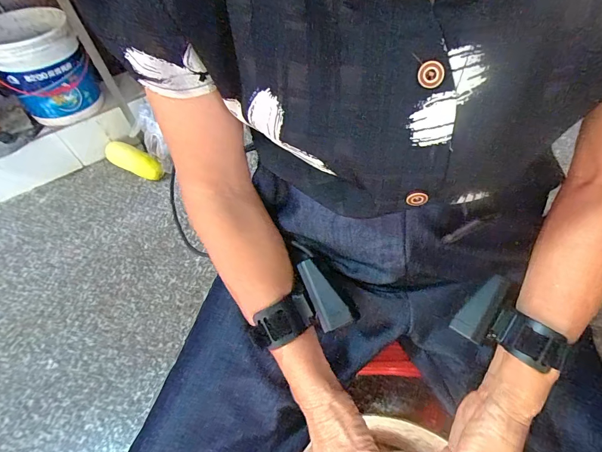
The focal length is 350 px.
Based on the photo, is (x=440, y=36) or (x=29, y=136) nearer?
(x=440, y=36)

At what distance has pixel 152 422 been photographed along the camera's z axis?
32.7 centimetres

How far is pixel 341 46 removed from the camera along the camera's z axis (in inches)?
7.60

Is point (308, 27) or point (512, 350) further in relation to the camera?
point (512, 350)

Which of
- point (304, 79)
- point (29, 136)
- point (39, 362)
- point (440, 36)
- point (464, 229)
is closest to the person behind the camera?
point (440, 36)

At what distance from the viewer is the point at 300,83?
208mm

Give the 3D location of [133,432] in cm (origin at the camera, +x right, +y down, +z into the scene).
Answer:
(-34.5, 42.5, 74.2)

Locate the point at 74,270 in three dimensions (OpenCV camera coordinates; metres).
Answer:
(-0.609, 0.119, 0.971)

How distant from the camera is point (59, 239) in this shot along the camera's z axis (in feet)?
3.361

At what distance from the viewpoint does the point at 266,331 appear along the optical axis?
0.318 metres

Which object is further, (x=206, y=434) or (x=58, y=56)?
(x=58, y=56)

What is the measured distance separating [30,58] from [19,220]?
466 mm

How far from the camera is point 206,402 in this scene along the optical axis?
325 millimetres

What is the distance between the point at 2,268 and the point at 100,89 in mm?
567

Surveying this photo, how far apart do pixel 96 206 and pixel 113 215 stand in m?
0.076

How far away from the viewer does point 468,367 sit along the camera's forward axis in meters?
0.362

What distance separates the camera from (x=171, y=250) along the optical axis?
1.000 metres

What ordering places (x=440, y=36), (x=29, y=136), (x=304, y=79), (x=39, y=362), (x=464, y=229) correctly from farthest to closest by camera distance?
(x=29, y=136) → (x=39, y=362) → (x=464, y=229) → (x=304, y=79) → (x=440, y=36)

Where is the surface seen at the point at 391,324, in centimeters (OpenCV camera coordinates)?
(9.2, 9.9, 35.6)

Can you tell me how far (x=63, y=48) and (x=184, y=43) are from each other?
0.972 m

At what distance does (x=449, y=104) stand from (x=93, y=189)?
3.895 ft

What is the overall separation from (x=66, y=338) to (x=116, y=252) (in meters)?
0.240

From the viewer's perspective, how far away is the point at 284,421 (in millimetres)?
345
